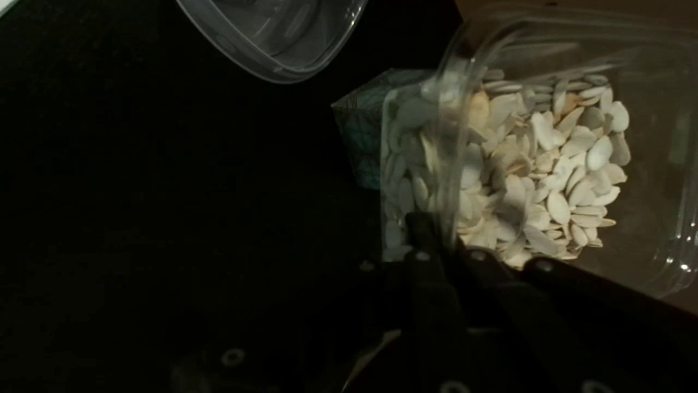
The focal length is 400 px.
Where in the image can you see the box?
(457,131)

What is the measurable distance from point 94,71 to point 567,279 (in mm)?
323

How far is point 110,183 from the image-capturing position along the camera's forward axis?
0.310 m

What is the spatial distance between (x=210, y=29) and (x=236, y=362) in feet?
0.779

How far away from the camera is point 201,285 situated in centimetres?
38.2

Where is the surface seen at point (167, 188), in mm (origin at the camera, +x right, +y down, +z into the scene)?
(-156, -8, 341)

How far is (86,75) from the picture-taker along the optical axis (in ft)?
0.937

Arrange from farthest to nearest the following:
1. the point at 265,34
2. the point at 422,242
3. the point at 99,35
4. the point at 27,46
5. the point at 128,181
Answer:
the point at 265,34
the point at 128,181
the point at 99,35
the point at 27,46
the point at 422,242

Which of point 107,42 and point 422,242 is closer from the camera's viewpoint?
point 422,242

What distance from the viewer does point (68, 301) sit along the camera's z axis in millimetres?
309

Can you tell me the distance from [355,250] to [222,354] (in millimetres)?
431

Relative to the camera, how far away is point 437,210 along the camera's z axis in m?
0.155

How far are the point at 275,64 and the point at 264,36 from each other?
88 millimetres

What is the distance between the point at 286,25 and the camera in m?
0.354

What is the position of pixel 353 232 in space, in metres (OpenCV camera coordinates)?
(0.003, 0.044, 0.503)

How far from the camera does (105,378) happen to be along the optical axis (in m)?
0.339

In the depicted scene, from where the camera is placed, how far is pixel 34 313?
11.59 inches

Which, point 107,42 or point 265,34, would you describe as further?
point 265,34
